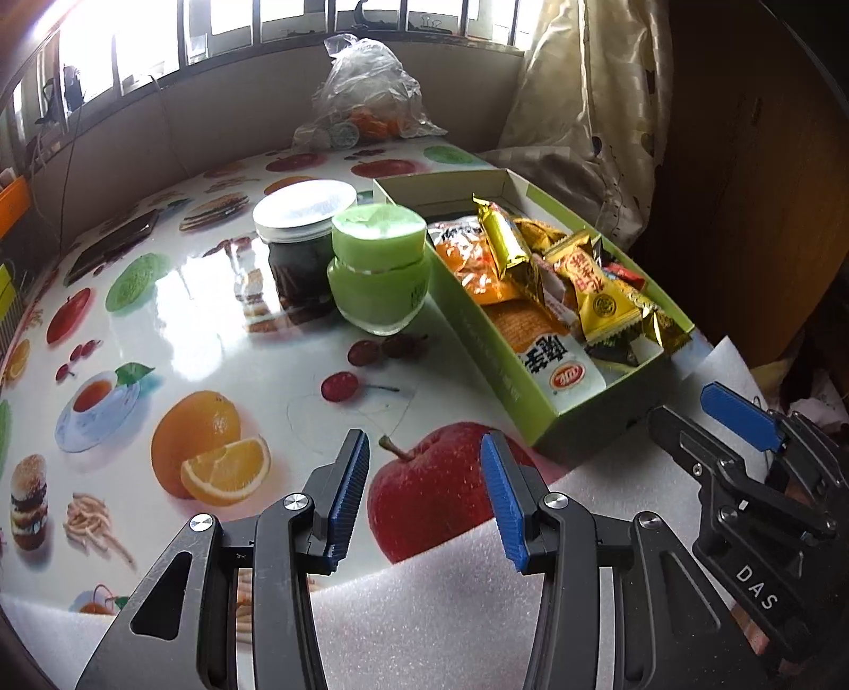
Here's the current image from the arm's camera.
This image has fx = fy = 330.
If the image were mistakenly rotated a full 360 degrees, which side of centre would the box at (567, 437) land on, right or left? right
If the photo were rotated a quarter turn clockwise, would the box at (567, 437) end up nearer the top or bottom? bottom
